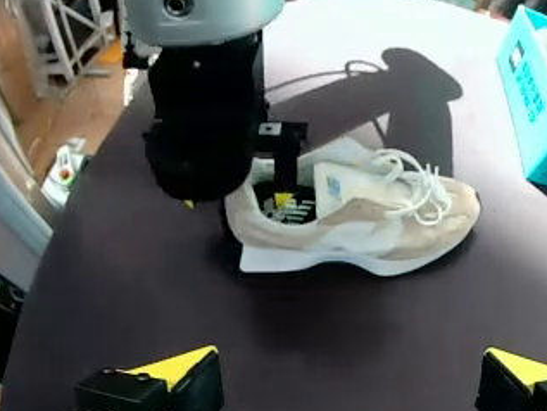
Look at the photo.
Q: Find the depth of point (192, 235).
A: 42.1 cm
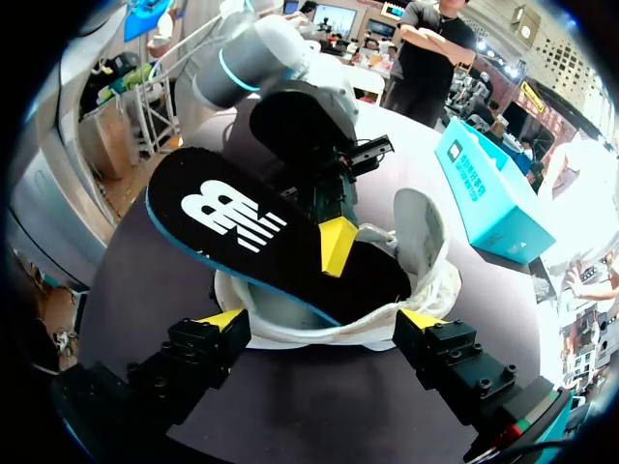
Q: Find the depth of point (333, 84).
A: 18.8 cm
